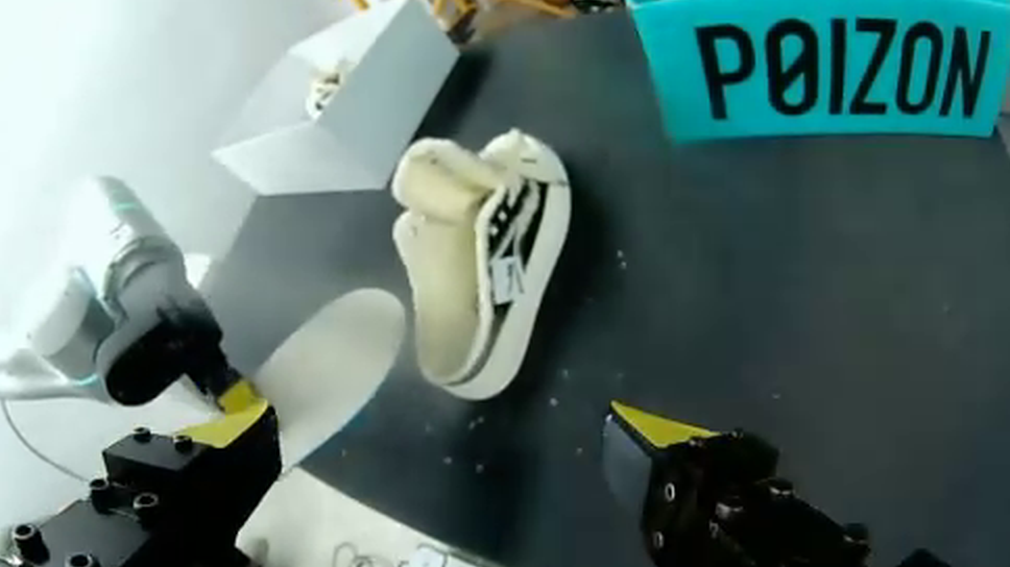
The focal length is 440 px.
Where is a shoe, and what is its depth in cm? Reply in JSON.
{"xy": [481, 228], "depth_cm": 31.4}
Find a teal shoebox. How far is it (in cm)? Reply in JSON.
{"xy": [779, 3], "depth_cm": 20.7}
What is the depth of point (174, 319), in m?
0.275
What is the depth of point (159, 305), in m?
0.283
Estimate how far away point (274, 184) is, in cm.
74.4
